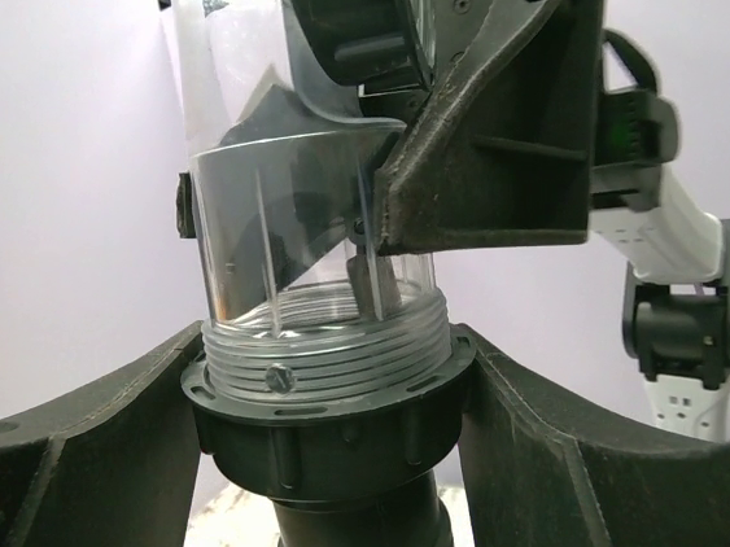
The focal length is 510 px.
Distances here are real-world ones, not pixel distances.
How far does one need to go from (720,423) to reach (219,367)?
0.50m

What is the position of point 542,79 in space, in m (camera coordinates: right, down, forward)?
(0.046, -0.051, 0.132)

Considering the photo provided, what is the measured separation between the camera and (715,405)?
43.8cm

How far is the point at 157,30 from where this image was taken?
93.1cm

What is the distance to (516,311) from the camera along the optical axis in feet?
2.69

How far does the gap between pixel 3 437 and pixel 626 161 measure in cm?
27.4

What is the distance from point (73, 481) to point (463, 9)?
0.520ft

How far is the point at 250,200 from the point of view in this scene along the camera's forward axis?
0.10m

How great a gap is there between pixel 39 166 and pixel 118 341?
0.29 meters

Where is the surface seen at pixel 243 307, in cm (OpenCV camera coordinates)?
(-2.4, 0.7, 10.1)

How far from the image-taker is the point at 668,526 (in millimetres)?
53

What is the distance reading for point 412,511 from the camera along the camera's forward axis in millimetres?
112

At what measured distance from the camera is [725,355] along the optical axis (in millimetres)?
422

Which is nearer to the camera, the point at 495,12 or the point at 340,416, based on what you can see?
the point at 340,416

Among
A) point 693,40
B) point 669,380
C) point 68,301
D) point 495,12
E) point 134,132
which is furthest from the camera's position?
point 134,132

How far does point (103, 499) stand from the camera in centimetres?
8.3

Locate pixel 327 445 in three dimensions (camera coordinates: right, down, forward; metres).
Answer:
(-0.007, 0.032, 0.095)

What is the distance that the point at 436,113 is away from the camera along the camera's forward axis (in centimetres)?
9.6

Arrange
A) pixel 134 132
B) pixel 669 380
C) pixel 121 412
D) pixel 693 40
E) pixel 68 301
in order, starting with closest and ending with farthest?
pixel 121 412 < pixel 669 380 < pixel 693 40 < pixel 68 301 < pixel 134 132

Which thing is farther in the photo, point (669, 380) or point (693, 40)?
point (693, 40)

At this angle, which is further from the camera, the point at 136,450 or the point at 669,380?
the point at 669,380

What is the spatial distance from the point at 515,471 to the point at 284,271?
56 millimetres

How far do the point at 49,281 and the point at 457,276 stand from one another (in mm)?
622
